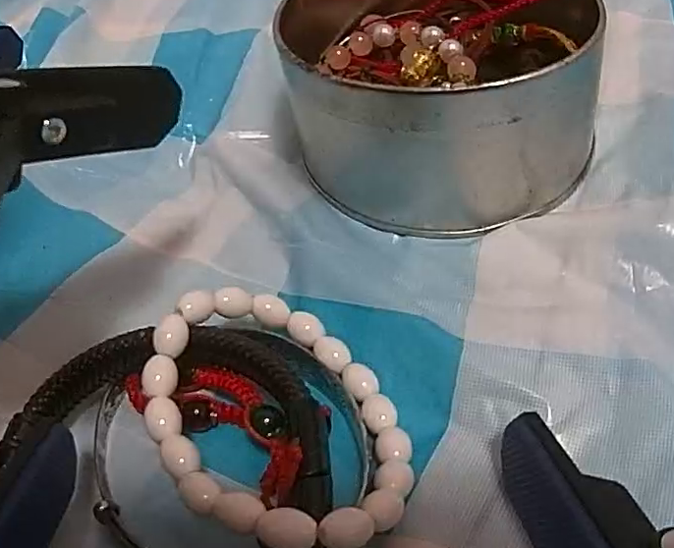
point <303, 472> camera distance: 0.115 metres.
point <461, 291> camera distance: 0.152 metres.
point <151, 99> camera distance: 0.123 metres.
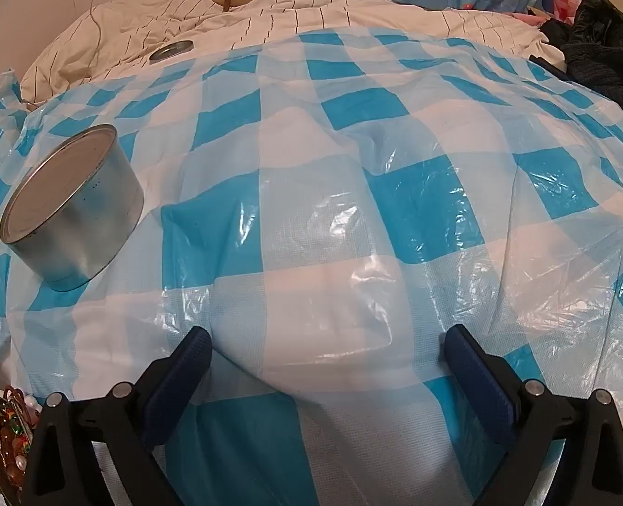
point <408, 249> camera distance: 0.119 metres.
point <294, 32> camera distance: 0.440 metres.
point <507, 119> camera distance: 0.156 metres.
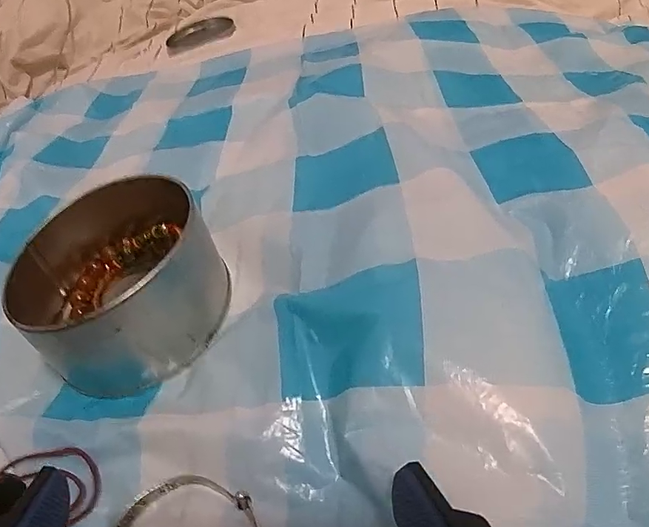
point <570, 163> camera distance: 0.219 metres.
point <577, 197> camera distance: 0.199 metres.
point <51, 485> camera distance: 0.083 metres.
